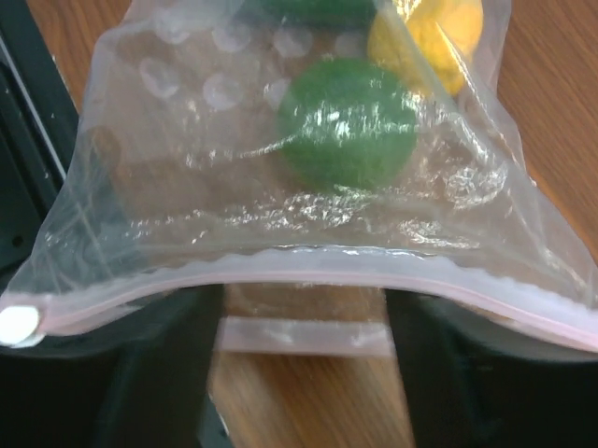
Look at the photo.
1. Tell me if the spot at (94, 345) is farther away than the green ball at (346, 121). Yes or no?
No.
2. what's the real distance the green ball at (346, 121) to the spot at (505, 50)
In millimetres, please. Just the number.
145
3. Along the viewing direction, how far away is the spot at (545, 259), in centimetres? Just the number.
20.9
